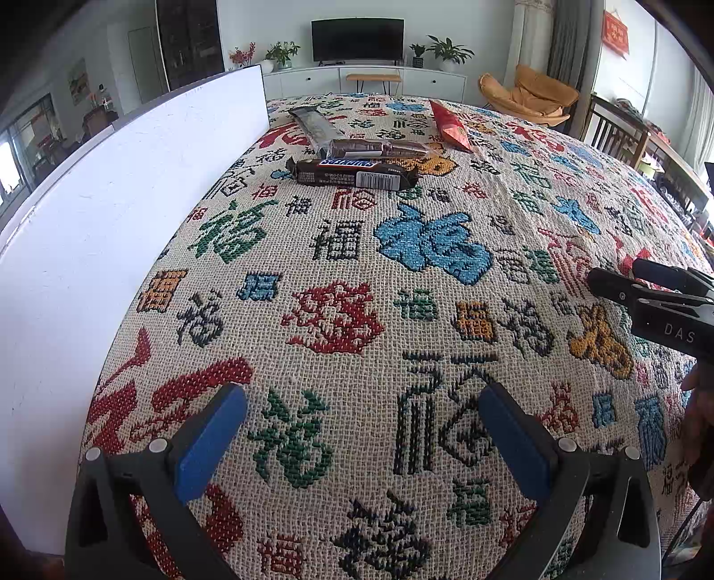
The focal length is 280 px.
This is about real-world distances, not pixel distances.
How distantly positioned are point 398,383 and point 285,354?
0.052 meters

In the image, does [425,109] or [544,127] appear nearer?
[425,109]

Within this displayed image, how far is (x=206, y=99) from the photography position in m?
0.161

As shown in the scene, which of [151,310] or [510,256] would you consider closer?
[151,310]

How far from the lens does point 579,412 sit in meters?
0.097

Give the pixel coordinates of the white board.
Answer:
(112,214)

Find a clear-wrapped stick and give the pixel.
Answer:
[313, 124]

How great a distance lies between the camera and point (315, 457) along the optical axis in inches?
3.76

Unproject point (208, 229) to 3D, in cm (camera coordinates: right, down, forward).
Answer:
(-11.4, -5.8, 17.7)

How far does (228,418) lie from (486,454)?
10.3cm

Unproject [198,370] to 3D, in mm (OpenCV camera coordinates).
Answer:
(-79, 31, 114)

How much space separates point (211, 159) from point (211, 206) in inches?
2.17

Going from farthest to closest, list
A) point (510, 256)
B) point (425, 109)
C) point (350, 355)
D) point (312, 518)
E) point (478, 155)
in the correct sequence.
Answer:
1. point (425, 109)
2. point (478, 155)
3. point (510, 256)
4. point (350, 355)
5. point (312, 518)

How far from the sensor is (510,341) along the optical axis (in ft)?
0.403

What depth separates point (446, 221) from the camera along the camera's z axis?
0.575 feet

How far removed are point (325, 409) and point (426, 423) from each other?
4.2 centimetres

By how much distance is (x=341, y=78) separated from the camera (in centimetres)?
190.1

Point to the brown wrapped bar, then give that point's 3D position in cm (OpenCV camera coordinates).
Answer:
(379,148), at (1.6, -13.9, 21.3)

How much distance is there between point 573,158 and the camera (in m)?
0.304

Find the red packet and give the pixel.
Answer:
(451, 123)

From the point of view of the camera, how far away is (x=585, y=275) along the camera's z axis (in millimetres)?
151
